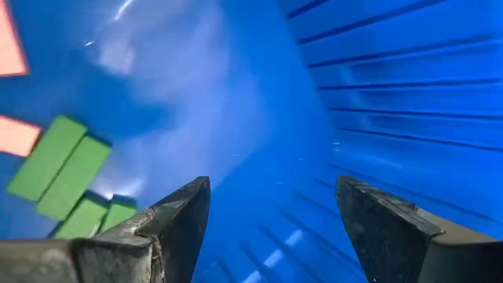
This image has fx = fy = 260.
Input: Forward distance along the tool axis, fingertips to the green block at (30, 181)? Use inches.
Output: 3.4
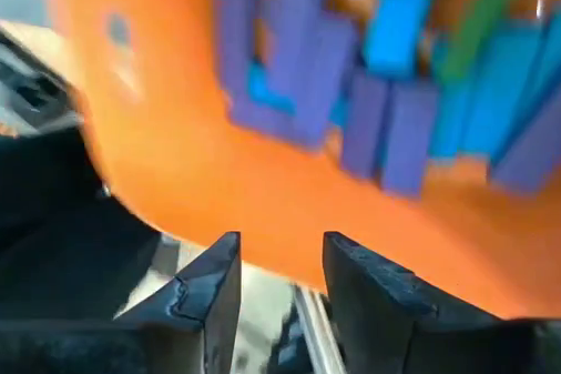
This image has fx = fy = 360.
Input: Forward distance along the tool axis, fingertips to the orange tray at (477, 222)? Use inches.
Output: 4.6
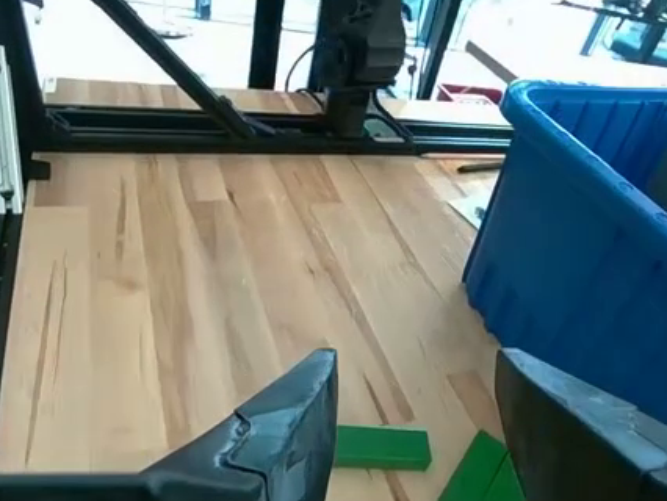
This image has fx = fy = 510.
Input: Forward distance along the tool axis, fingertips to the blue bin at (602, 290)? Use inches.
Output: 7.9
